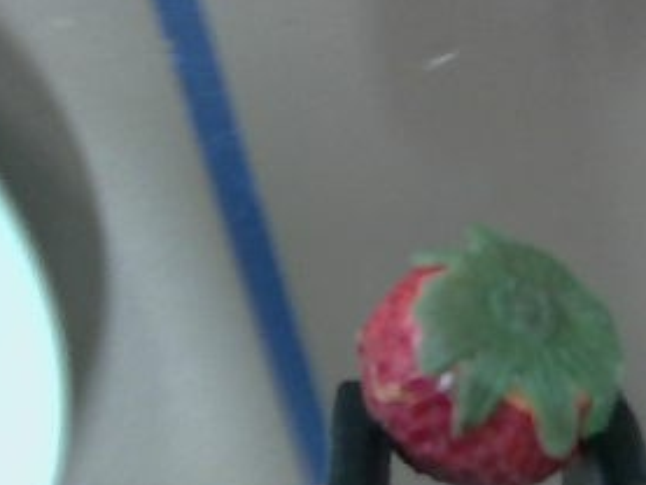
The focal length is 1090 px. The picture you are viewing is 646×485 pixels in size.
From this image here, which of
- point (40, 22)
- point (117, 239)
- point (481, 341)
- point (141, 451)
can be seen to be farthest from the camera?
point (141, 451)

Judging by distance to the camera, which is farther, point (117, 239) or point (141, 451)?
point (141, 451)

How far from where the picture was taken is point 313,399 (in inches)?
10.29

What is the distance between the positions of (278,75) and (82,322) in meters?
0.07

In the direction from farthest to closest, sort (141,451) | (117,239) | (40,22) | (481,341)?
(141,451) → (117,239) → (40,22) → (481,341)

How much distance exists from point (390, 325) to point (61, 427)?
12.4 cm

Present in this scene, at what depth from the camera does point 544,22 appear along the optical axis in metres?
0.22

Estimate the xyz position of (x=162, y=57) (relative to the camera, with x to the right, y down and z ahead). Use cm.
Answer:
(-3.3, -3.9, 22.8)

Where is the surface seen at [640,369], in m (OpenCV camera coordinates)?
(0.074, 0.030, 0.253)

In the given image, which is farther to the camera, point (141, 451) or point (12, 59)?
point (141, 451)

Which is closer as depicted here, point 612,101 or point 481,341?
point 481,341

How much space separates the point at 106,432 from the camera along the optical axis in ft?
0.88

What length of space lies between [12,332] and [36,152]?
3.8 cm

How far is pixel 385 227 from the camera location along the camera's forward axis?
0.24 meters

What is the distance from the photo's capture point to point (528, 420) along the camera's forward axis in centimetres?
12.8

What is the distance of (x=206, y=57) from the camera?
22.7 centimetres

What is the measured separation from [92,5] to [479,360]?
13.1 centimetres

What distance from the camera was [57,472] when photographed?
0.24 m

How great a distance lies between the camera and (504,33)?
222 mm

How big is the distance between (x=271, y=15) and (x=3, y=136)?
2.50 inches

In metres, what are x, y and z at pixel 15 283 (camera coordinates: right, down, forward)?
(-0.063, 0.008, 0.231)

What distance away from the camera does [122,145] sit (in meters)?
0.24
